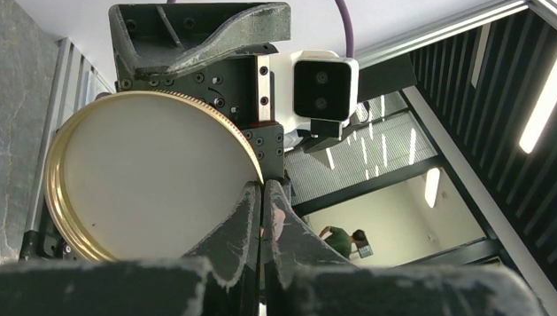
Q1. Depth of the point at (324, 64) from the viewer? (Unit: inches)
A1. Roughly 10.2 in.

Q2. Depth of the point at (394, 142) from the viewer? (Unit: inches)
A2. Roughly 165.6 in.

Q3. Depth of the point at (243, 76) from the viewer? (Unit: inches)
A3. Roughly 9.8 in.

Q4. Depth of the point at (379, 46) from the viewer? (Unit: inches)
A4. Roughly 33.1 in.

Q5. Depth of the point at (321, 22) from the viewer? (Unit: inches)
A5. Roughly 29.9 in.

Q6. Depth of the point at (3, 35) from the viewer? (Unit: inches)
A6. Roughly 19.5 in.

